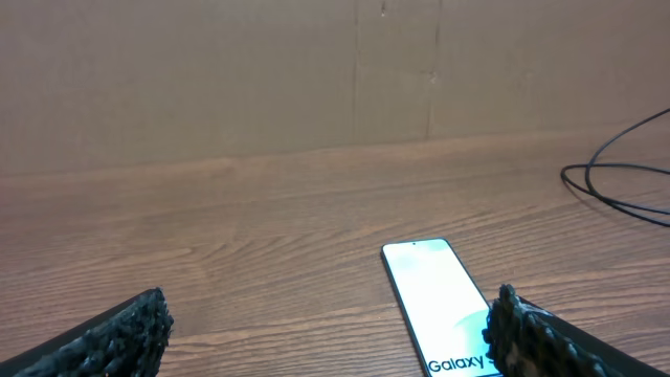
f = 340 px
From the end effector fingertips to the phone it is 0.238 m.
